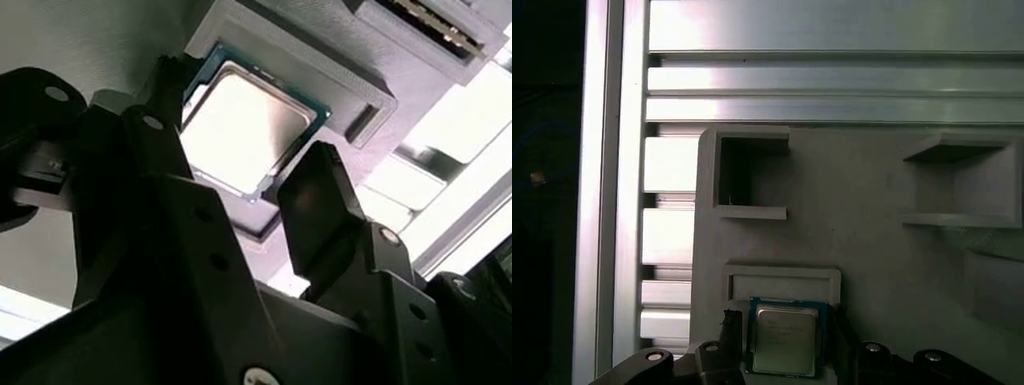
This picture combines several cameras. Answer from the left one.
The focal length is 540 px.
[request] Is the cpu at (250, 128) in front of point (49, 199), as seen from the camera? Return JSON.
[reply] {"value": false}
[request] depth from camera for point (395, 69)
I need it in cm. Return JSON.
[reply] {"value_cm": 16}
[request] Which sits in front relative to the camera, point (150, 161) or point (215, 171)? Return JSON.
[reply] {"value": "point (150, 161)"}
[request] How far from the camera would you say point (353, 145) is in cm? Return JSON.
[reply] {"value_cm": 16}
